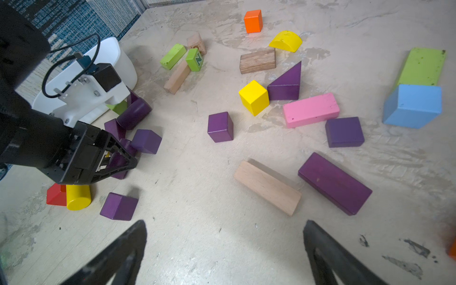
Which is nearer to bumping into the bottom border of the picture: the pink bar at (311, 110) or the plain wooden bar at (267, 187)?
the plain wooden bar
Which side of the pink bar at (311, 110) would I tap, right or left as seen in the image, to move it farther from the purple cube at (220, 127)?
left
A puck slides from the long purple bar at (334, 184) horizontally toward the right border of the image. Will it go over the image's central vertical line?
no
